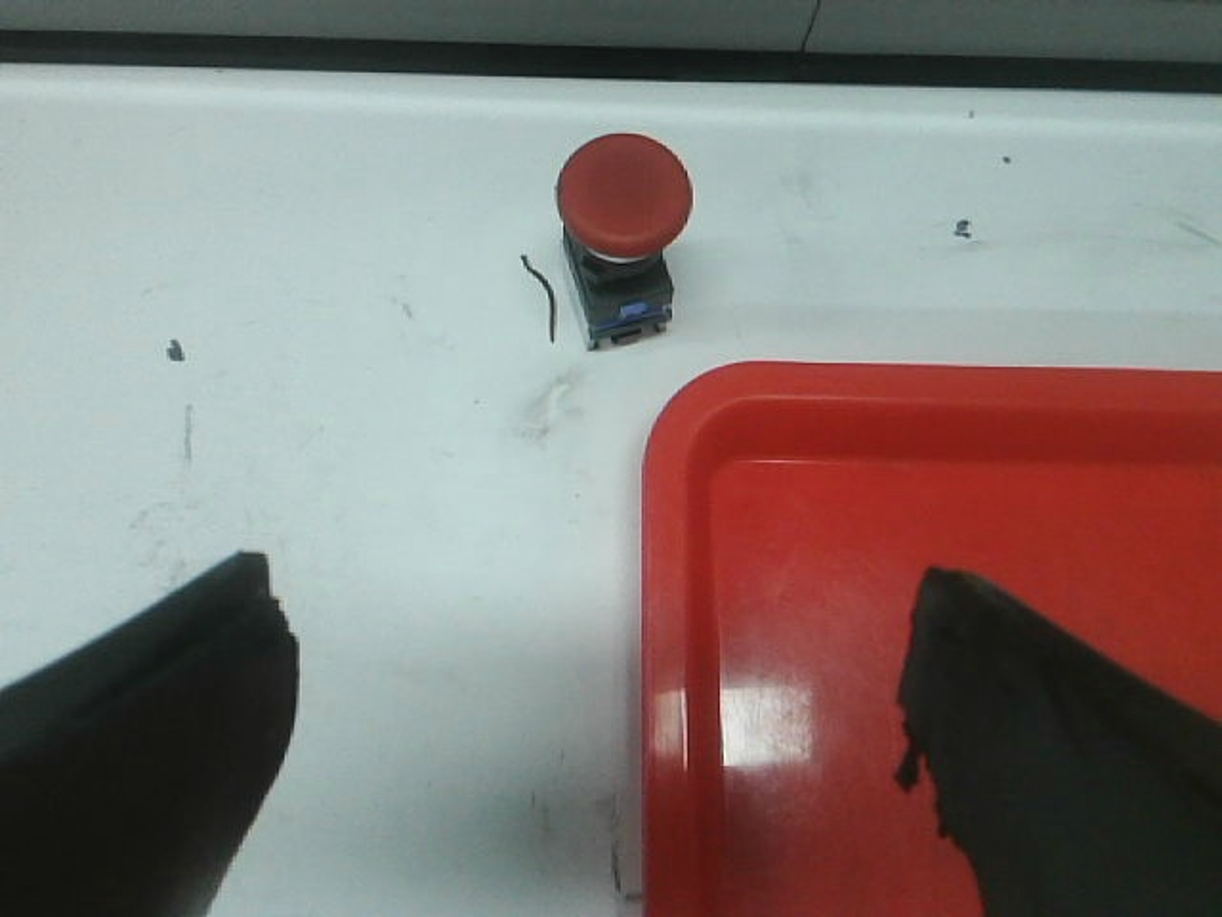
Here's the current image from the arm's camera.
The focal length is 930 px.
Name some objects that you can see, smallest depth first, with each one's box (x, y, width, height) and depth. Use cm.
red push button: [558, 134, 135, 124]; 26.0 cm
red plastic tray: [643, 363, 579, 554]; 30.6 cm

